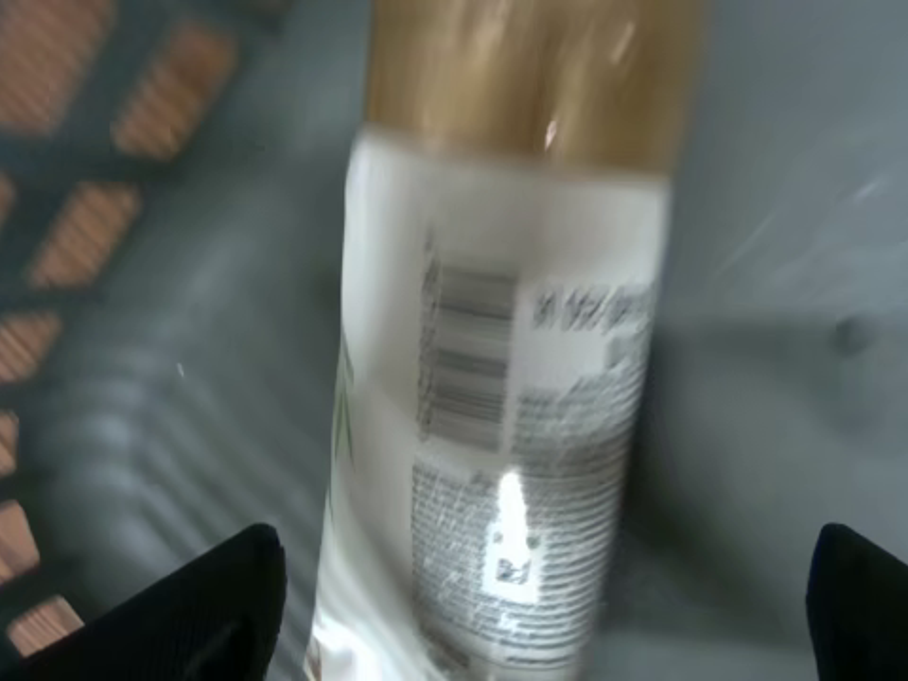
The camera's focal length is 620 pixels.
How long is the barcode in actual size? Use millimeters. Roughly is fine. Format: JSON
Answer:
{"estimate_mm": 24}
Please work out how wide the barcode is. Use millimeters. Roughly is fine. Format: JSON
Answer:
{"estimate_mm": 12}
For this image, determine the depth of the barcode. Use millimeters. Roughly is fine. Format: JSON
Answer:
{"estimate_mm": 80}
